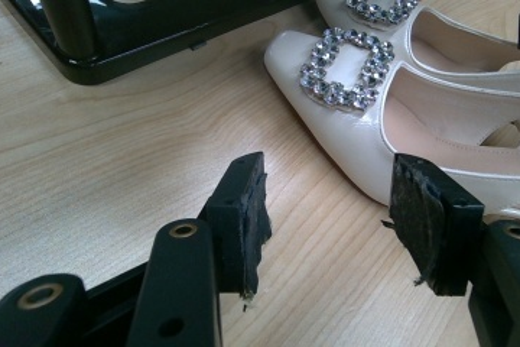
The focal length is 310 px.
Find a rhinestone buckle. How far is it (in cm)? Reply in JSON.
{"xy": [354, 99], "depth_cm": 15.9}
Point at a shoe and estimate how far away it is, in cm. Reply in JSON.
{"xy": [422, 116], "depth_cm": 20.8}
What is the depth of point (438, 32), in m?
0.229
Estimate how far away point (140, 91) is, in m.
0.163
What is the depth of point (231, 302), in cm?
14.0
